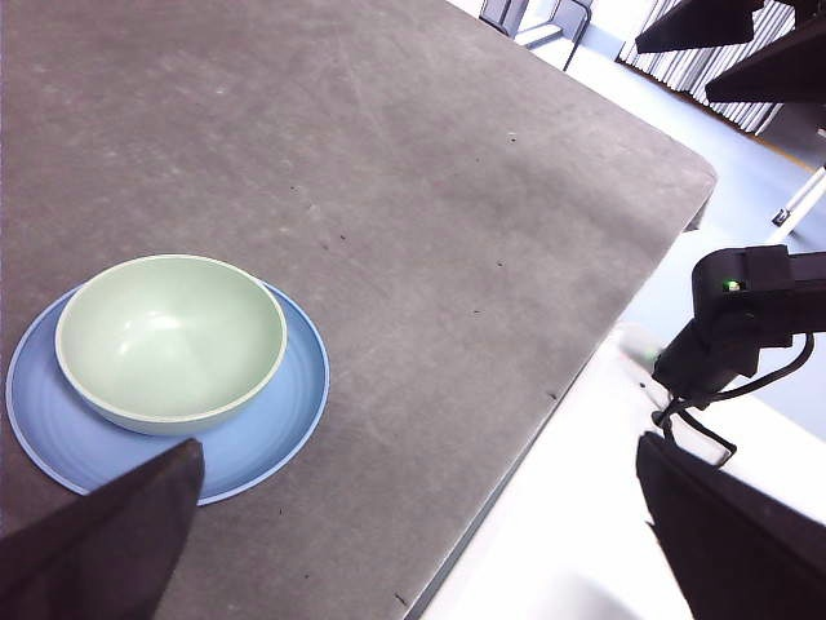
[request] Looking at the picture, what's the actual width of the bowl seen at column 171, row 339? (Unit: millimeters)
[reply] 137 mm
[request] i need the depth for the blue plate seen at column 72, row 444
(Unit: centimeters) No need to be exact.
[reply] 37 cm
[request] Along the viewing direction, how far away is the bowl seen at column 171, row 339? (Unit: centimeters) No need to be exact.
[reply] 45 cm
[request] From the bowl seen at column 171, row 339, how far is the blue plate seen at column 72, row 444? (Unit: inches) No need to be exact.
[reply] 4 in
